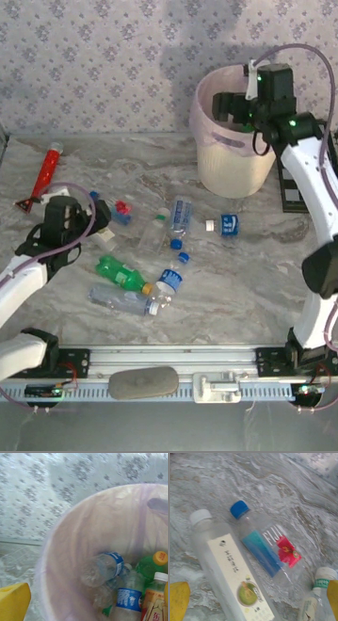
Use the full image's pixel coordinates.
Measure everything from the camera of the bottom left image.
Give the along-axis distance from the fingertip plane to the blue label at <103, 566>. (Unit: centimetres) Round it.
About 16 centimetres along the axis.
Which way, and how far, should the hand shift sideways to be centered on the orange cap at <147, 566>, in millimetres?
It comes to 125 millimetres to the right.
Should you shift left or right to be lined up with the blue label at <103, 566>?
Right.
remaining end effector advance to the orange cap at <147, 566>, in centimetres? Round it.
About 20 centimetres along the axis.
